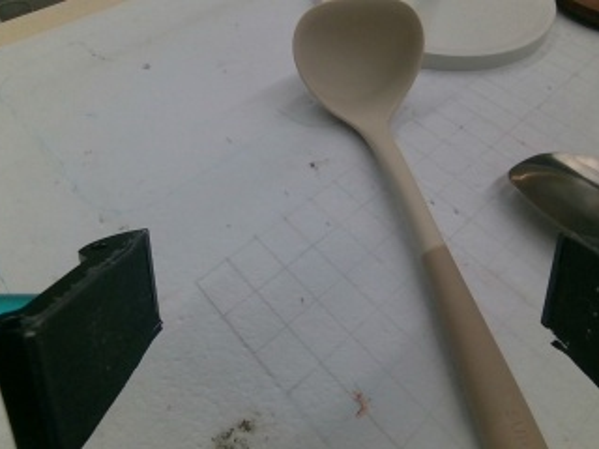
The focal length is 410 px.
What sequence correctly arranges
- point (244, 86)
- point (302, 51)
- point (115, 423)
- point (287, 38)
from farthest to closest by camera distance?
1. point (287, 38)
2. point (244, 86)
3. point (302, 51)
4. point (115, 423)

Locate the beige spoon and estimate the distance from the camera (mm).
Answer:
[399, 176], 236 mm

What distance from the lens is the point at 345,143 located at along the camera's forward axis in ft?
0.86

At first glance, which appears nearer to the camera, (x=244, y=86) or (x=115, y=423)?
(x=115, y=423)

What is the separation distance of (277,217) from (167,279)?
2.64 inches

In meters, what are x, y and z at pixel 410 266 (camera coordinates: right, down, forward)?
(0.059, 0.022, 0.213)

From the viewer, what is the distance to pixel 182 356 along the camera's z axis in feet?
0.61

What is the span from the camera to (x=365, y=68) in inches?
10.51

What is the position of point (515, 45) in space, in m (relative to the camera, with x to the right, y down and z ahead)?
(0.166, -0.138, 0.307)

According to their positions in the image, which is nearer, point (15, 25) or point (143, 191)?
point (143, 191)

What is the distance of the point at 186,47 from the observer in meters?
0.32

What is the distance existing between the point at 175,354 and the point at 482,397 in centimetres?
13.5

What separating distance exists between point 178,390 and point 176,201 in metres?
0.10

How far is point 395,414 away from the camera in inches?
6.84

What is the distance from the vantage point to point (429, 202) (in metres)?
0.24

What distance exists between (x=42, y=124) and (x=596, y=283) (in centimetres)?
30.6

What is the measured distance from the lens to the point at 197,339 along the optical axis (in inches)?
7.53

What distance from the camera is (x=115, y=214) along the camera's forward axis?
9.05 inches
